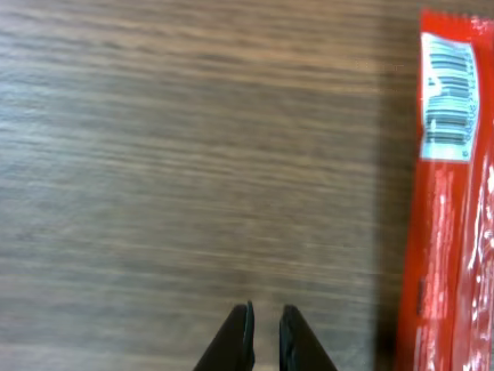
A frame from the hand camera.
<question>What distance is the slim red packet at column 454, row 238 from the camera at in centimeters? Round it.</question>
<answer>10cm</answer>
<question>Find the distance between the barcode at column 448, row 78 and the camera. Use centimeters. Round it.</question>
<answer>9cm</answer>
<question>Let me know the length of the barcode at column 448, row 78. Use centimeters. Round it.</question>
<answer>3cm</answer>
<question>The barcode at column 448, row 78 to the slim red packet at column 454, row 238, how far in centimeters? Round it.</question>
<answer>4cm</answer>
